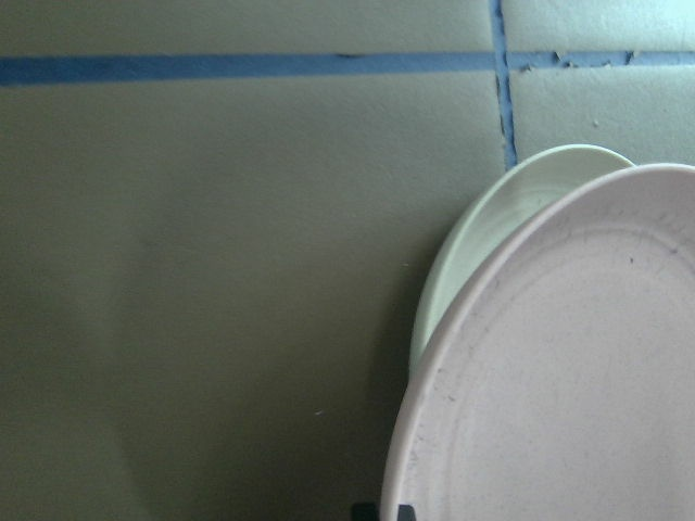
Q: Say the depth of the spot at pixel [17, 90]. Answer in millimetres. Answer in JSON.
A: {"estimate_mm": 169}
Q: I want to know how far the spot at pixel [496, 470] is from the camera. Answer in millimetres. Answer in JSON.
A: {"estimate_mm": 178}
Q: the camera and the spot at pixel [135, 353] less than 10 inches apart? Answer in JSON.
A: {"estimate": true}
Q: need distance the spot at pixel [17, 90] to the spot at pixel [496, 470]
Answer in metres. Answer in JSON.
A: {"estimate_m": 0.210}
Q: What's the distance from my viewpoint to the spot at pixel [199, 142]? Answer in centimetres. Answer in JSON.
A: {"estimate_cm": 19.8}
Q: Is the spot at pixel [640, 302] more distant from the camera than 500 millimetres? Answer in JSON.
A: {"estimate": false}
